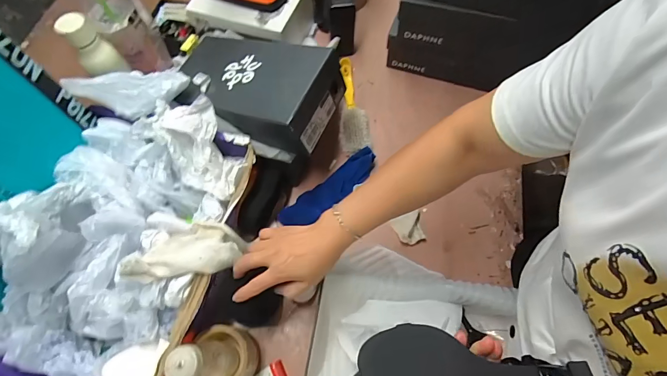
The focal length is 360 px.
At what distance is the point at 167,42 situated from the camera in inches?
29.51

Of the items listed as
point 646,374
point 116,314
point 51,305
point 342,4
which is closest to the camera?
point 646,374

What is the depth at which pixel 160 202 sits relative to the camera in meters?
0.563

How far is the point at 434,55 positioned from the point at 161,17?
0.619 meters

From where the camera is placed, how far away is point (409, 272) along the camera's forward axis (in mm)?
602

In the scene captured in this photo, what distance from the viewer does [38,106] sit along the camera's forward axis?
1.664ft

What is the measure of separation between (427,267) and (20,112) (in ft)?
2.149

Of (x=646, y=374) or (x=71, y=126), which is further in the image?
(x=71, y=126)

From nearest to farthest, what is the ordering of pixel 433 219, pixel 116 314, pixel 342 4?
1. pixel 116 314
2. pixel 433 219
3. pixel 342 4

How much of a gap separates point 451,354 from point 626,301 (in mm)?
162

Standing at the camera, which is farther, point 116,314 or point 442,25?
point 442,25

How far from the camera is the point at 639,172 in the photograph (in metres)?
0.237

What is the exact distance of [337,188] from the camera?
0.668m

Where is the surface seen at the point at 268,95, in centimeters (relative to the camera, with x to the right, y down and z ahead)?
(-10.3, -14.5, 56.8)

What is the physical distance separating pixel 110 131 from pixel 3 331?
1.039 ft

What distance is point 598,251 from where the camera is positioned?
0.875 feet

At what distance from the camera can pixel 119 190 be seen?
54.8cm

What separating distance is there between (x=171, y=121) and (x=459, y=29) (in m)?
0.525

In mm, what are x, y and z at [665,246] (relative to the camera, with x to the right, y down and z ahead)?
(204, 36, 222)

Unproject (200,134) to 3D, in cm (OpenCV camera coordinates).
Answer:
(-19.8, -7.9, 53.8)

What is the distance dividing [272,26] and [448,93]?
392mm

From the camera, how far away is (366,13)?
34.82 inches

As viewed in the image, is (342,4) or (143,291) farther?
(342,4)
